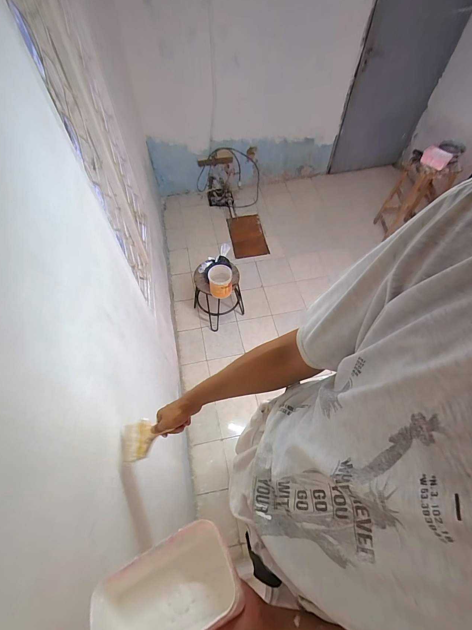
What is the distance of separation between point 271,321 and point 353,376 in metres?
2.170

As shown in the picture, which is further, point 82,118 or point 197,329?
point 197,329

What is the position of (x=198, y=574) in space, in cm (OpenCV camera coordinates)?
(-5.5, 38.1, 38.6)

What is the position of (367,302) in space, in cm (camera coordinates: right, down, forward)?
(13.4, -0.9, 30.2)

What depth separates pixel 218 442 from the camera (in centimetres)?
190.7

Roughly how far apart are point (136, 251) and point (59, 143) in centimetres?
86.4

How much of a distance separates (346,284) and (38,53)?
45.68 inches

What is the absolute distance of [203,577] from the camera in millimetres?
384

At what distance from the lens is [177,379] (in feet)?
5.974

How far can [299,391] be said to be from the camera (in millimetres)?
474

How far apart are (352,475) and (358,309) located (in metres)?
0.163

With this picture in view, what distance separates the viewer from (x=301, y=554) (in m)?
0.305

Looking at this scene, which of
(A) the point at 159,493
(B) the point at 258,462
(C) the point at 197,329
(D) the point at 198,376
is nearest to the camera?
(B) the point at 258,462

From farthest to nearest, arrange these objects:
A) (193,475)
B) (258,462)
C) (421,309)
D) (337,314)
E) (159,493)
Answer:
(193,475)
(159,493)
(258,462)
(337,314)
(421,309)

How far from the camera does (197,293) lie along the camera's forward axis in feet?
7.502

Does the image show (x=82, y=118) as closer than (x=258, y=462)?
No

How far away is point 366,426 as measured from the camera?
25.3 cm

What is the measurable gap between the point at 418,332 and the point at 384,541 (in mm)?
164

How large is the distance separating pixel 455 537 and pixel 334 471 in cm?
11.3

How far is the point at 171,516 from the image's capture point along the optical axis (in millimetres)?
1115

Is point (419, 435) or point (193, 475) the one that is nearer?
point (419, 435)

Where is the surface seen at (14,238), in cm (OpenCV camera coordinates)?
(-57.8, -19.2, 75.8)

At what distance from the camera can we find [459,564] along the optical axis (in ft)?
0.539
